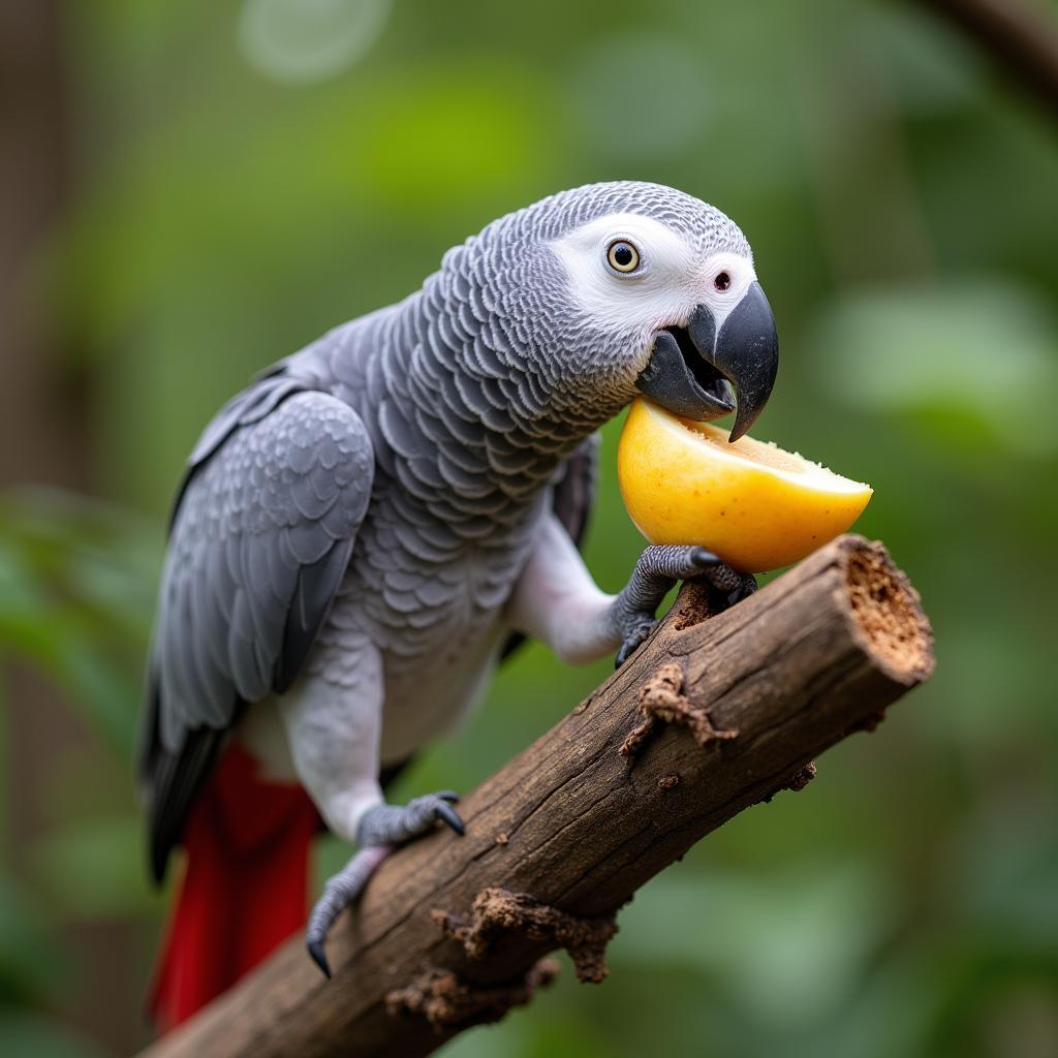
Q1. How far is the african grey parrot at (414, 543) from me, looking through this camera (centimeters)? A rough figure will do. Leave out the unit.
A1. 54

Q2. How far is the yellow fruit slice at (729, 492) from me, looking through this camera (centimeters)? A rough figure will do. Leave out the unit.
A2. 43

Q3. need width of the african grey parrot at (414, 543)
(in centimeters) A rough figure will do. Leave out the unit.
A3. 14

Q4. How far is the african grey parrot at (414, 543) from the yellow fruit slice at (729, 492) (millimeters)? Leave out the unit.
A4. 138

